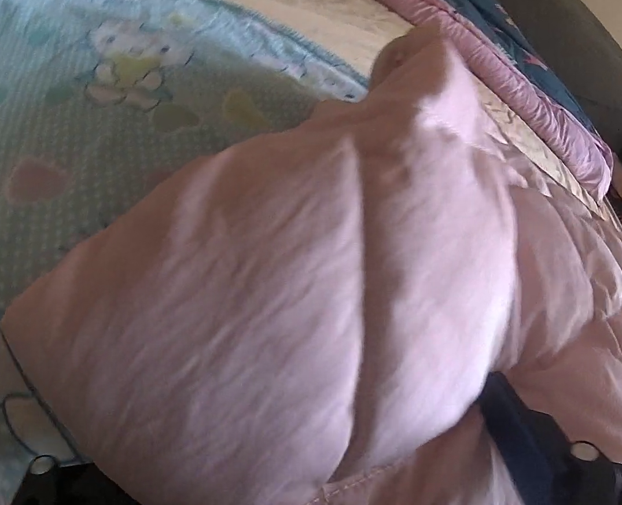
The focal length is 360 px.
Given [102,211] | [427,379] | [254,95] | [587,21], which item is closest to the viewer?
[427,379]

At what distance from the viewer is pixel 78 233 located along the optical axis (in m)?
0.123

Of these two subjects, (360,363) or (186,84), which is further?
(186,84)

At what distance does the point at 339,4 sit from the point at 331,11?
9.7cm

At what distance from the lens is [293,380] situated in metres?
0.075

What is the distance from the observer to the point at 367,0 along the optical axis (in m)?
0.708

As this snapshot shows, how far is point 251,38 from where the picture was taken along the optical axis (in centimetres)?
28.6

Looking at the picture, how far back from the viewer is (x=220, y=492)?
0.062 meters

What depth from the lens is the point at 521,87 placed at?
77.7 centimetres

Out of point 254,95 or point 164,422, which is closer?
point 164,422

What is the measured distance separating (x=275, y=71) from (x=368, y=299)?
0.242 meters

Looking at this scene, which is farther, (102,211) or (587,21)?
(587,21)

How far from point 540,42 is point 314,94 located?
159.9cm

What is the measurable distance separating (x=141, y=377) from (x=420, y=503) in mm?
76

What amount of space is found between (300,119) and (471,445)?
0.219 metres

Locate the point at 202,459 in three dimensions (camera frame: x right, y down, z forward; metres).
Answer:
(-0.024, 0.042, 0.062)

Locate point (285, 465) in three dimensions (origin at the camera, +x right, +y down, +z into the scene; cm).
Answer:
(-0.7, 4.6, 6.8)

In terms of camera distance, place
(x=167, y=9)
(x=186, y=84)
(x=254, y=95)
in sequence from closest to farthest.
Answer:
1. (x=186, y=84)
2. (x=254, y=95)
3. (x=167, y=9)

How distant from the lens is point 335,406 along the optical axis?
0.076 meters

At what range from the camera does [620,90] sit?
111.5cm

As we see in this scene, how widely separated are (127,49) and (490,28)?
1.032 metres

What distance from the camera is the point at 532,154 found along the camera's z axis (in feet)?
2.038

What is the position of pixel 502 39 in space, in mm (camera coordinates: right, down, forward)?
(532, -651, 805)
